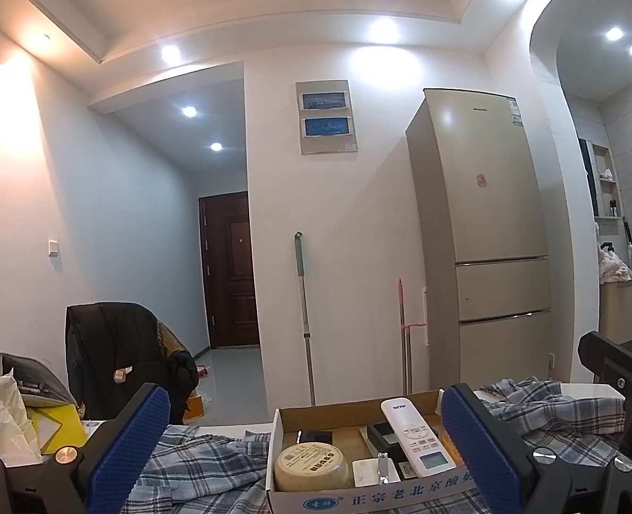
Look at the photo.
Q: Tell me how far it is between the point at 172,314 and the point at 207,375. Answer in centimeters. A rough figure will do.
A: 76 centimeters
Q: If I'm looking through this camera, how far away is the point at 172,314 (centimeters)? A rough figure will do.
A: 324 centimeters
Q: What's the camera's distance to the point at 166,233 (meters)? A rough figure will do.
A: 3.31 meters
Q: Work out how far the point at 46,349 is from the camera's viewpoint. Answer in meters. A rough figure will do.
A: 1.34 meters
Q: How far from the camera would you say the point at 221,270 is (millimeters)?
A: 4360 millimeters
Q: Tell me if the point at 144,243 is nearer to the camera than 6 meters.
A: yes
